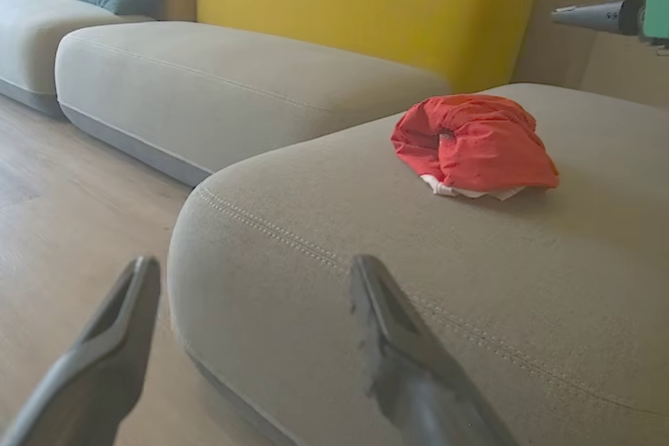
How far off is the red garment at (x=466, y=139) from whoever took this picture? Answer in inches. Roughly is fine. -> 20 inches
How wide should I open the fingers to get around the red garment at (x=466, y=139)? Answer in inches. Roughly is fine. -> 6 inches
